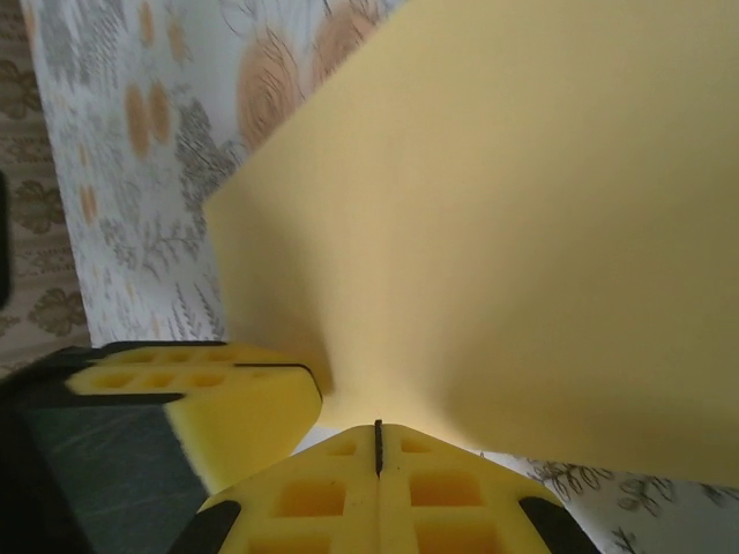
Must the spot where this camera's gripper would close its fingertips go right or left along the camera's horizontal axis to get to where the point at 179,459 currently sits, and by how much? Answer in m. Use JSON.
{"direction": "left", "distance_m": 0.047}

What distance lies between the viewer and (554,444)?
86mm

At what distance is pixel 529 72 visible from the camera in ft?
0.25

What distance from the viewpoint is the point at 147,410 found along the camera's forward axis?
10.2cm

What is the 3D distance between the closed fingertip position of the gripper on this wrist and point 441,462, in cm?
2.3

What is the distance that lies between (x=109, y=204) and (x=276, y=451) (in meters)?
0.30

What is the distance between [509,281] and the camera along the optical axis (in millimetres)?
87

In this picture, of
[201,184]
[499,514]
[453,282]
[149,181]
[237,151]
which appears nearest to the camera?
[499,514]

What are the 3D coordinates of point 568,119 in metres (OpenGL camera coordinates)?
(0.032, 0.026, -0.073)

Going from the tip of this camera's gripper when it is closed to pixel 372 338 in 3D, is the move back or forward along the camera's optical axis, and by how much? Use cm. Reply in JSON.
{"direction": "forward", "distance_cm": 3.0}

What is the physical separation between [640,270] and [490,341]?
0.03 m

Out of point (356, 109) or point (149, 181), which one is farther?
point (149, 181)

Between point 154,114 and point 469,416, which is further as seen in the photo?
point 154,114

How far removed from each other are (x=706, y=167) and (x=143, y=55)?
24.3cm

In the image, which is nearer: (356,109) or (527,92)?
(527,92)

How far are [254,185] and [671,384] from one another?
5.25 inches

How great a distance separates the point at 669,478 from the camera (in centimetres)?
7.1

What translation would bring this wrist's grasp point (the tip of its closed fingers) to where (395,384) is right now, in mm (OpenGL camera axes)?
(5, 7, -26)

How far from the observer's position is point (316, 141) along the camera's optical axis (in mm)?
125

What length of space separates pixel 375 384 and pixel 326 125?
72mm

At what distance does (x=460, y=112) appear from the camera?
8.8cm

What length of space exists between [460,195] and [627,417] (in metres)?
0.05

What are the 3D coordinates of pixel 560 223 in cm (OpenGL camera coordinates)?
(3.2, 0.9, -7.7)

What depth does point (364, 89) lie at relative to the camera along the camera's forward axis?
10.7cm

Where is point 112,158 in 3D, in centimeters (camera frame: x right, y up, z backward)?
(-17.8, 8.0, -30.5)

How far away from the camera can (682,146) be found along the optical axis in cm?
6.2

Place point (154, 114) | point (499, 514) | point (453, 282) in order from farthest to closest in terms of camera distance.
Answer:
point (154, 114) → point (453, 282) → point (499, 514)
